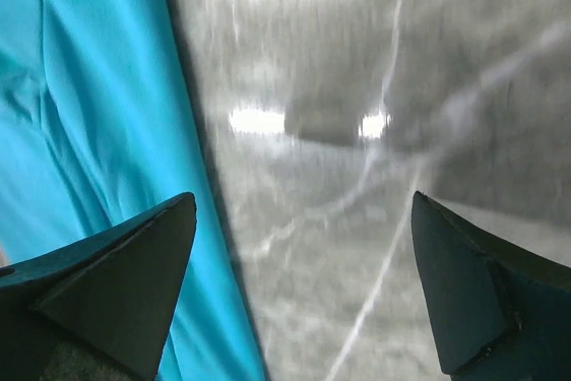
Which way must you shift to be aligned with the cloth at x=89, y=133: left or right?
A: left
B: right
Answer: A
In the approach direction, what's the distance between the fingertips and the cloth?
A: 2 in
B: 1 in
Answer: A
